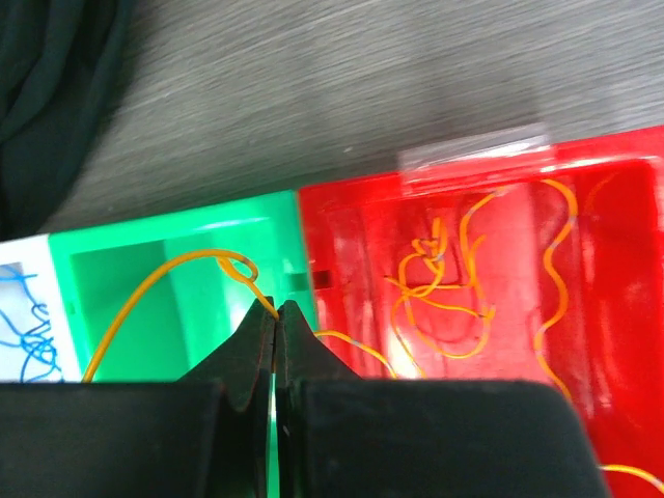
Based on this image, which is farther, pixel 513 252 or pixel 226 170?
pixel 226 170

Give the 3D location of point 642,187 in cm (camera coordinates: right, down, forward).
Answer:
(9.6, -1.9, 15.0)

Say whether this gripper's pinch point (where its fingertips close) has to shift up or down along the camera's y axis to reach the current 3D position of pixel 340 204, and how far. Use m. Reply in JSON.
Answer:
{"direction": "up", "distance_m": 0.036}

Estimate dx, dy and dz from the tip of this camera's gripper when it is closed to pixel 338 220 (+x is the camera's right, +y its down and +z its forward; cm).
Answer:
(2.2, -3.0, 2.0)

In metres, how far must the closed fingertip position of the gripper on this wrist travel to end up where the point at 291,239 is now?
0.03

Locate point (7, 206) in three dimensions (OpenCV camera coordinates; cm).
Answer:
(-21.0, -2.8, 26.9)

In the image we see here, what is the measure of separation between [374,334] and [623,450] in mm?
115

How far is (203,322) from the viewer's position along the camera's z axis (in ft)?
0.88

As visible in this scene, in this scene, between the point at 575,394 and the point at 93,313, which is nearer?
the point at 93,313

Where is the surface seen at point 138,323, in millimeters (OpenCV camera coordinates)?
(-104, 40, 231)

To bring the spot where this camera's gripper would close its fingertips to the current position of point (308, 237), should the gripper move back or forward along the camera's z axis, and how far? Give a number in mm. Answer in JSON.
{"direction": "forward", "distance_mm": 19}

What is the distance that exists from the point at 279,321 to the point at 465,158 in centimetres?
8.0

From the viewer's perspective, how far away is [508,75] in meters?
0.22

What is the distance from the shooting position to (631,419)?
18.6 cm

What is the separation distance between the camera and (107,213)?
0.892ft

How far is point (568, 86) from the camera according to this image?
21.3cm

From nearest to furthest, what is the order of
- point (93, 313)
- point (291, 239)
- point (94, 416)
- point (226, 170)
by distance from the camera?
point (94, 416)
point (291, 239)
point (93, 313)
point (226, 170)

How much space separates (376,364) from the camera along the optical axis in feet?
0.78

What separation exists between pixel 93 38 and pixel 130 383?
8.43 inches

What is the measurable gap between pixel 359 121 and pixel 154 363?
17.1 centimetres

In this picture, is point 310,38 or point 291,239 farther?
point 310,38

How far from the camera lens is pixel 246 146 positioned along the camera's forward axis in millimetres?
246

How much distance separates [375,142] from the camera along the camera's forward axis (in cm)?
23.3

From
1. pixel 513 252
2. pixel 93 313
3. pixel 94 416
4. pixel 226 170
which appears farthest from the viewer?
pixel 226 170

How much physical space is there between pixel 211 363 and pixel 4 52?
0.19 meters

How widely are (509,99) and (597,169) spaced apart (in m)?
0.08

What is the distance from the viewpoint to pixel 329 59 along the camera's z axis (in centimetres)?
23.0
